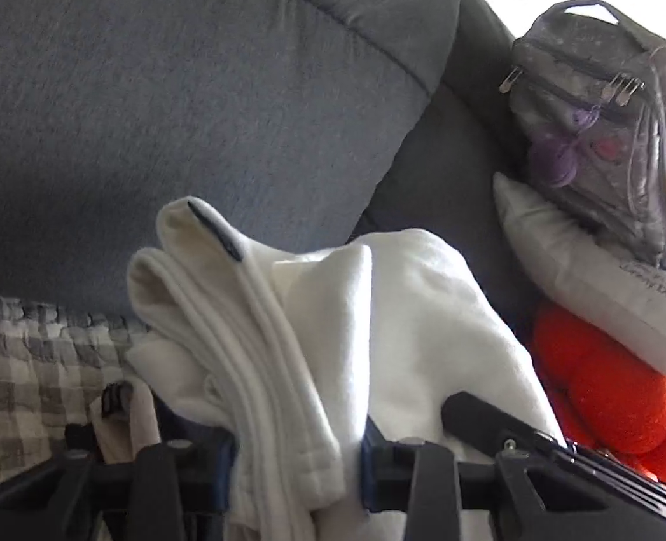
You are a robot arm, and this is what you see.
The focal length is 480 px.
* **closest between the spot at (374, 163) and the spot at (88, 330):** spot at (88, 330)
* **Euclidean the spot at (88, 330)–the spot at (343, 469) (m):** 0.239
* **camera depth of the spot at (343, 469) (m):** 0.113
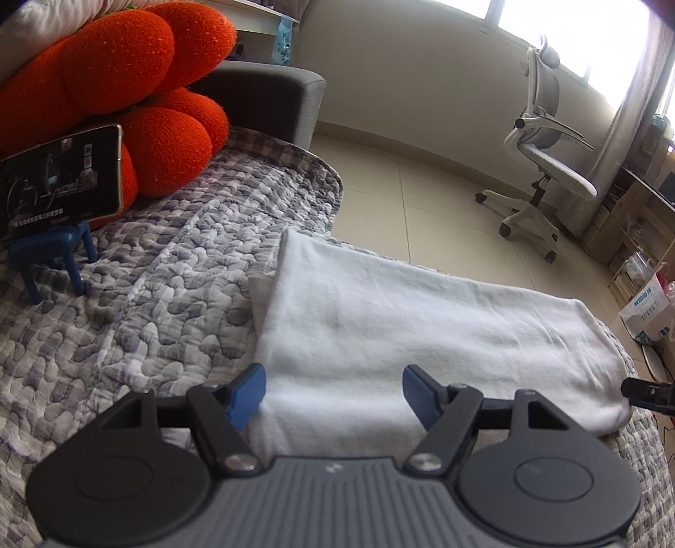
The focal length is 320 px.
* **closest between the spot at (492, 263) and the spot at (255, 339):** spot at (255, 339)
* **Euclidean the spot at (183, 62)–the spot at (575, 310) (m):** 0.532
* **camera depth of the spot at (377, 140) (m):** 1.813
